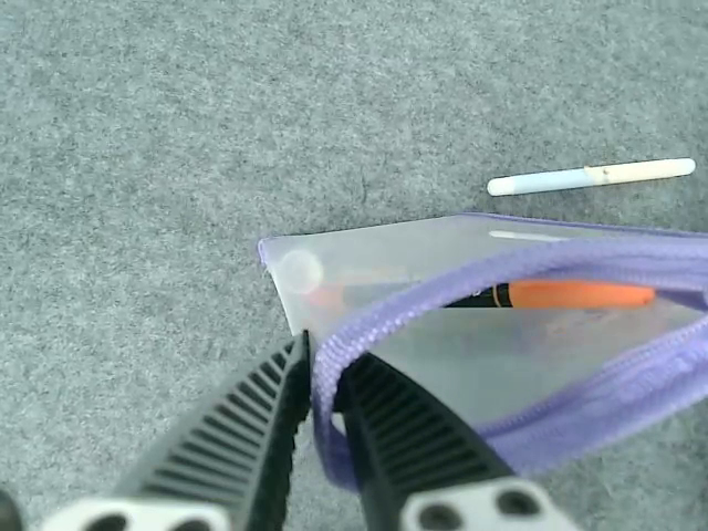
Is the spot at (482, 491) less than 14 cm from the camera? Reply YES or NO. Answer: YES
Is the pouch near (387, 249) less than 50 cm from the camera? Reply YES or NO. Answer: YES
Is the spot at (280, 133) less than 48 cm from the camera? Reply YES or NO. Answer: YES
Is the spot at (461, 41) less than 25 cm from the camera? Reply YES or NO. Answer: NO
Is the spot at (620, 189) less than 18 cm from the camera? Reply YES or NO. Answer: NO
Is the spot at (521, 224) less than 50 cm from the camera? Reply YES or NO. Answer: YES
